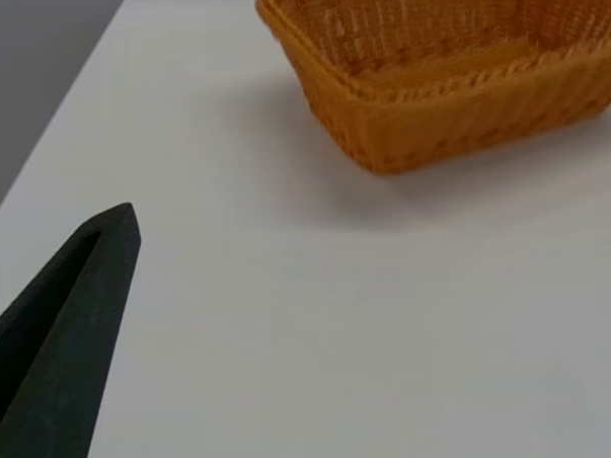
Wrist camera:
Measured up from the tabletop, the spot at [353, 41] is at 35 millimeters.
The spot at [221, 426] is 0 millimeters above the tabletop.
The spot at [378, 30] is 38 millimeters above the tabletop.
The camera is 299 millimeters above the tabletop.
